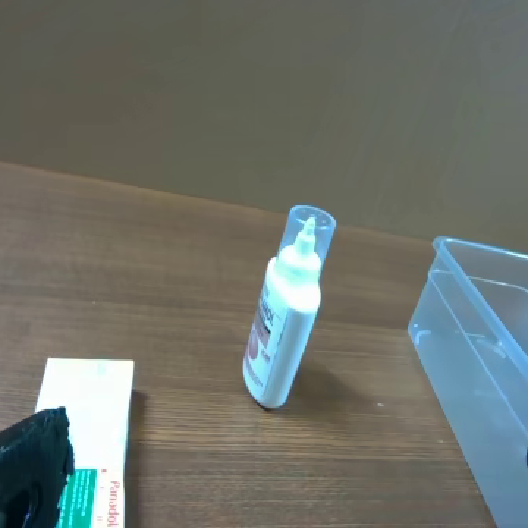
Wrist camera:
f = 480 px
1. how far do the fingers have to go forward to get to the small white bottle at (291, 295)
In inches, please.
7.1 inches
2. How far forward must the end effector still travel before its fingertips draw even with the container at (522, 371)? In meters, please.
0.157 meters
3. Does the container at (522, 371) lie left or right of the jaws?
right
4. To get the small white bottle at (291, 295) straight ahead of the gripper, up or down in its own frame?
down
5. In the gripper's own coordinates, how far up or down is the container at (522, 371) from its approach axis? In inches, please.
down: 4.4 inches
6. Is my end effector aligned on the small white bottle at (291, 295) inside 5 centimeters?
no
